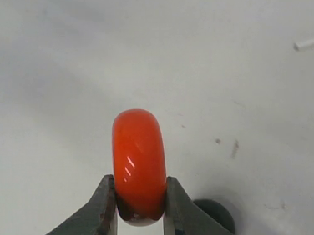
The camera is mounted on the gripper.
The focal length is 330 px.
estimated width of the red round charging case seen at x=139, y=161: 0.8 in
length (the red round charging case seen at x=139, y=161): 1.9 in
